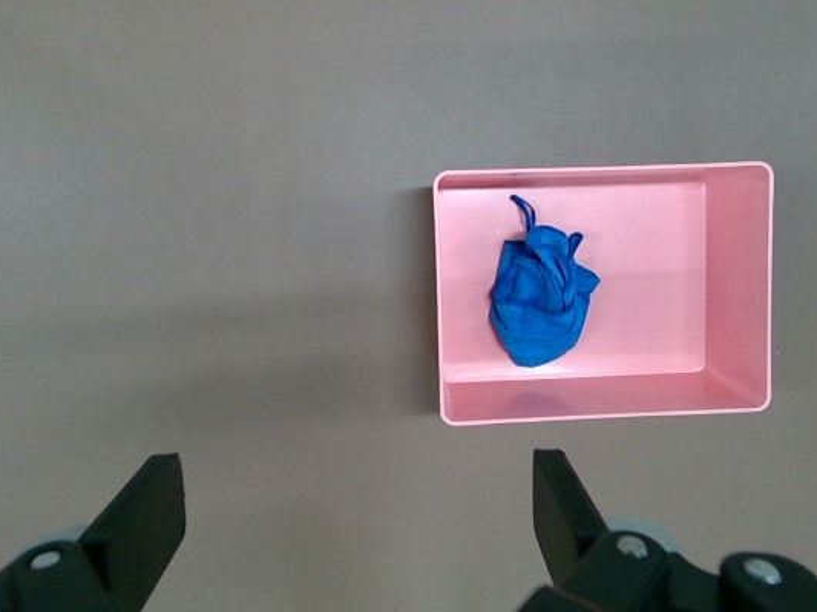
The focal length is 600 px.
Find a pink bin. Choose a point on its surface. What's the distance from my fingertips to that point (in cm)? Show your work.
Where the fingertips would meet: at (358, 462), depth: about 16.4 cm
Pink bin: at (675, 342), depth: about 65.8 cm
Ahead = object depth - fingertip depth = 65.8 - 16.4 = 49.4 cm
Right of the fingertips: about 32.0 cm
Down from the fingertips: about 4.8 cm
Straight-line distance = sqrt(ahead^2 + right^2 + down^2) = sqrt(49.4^2 + 32.0^2 + 4.8^2) = 59.1 cm
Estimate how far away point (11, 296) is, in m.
0.645
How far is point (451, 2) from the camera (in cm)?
62.7
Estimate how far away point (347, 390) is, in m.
0.658
